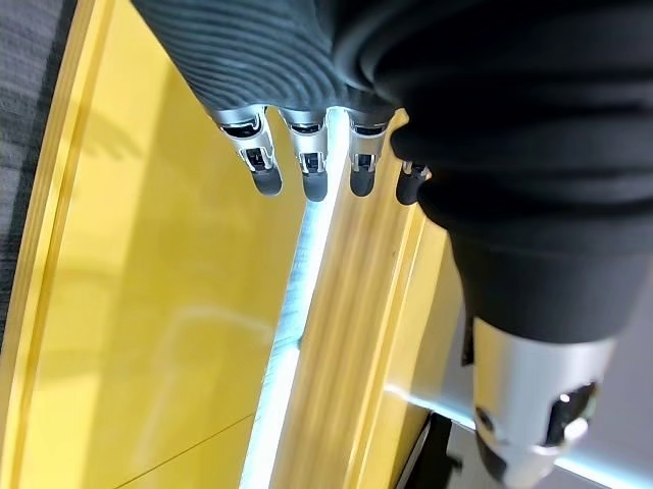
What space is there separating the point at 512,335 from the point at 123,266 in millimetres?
317

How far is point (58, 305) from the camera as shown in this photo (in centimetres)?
24.6

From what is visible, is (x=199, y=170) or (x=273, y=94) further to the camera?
(x=199, y=170)

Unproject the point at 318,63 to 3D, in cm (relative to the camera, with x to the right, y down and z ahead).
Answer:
(-0.3, -4.5, 7.2)

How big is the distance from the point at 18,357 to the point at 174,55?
26.5cm

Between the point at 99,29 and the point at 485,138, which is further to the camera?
the point at 99,29

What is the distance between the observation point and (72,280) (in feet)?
0.82

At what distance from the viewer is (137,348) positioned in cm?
31.8

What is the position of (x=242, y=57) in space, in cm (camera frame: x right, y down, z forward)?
(-2.1, -4.7, 7.3)

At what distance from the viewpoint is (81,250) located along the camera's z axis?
25.2cm

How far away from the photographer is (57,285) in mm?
242

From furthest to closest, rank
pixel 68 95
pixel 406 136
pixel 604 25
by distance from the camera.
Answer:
1. pixel 68 95
2. pixel 406 136
3. pixel 604 25

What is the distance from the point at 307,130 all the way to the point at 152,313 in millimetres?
279

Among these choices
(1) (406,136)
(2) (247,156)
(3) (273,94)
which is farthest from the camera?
(2) (247,156)

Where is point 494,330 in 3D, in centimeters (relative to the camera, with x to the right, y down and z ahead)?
(3.2, 1.3, 6.3)

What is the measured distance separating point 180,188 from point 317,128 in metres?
0.24

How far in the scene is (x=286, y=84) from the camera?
81 millimetres

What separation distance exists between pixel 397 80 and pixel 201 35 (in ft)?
0.15

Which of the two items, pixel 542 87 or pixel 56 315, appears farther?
pixel 56 315

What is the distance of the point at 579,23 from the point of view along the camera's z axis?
0.04 metres

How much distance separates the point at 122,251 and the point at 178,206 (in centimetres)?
6.9

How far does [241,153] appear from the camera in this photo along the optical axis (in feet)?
0.46

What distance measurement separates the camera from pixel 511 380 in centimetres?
6.5
